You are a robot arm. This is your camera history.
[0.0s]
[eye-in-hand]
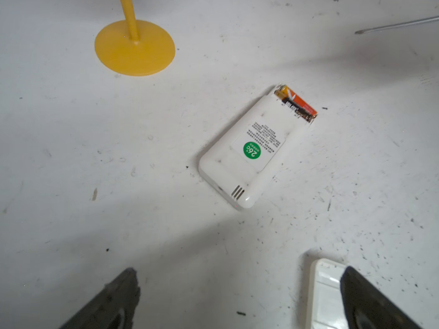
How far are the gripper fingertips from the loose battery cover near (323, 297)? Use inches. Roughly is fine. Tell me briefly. About 4 inches.
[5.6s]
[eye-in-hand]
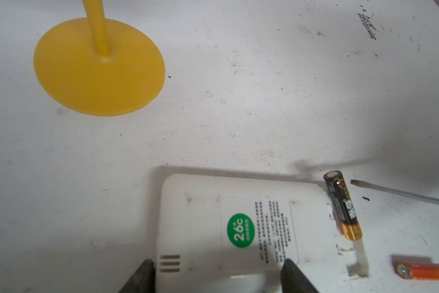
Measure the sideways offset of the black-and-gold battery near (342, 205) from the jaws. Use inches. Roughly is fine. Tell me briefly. Probably 3 inches to the right.
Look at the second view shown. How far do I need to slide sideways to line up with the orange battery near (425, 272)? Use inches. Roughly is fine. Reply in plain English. Roughly 6 inches to the right for the orange battery near (425, 272).
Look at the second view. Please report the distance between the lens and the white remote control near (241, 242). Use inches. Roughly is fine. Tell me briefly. Approximately 4 inches.
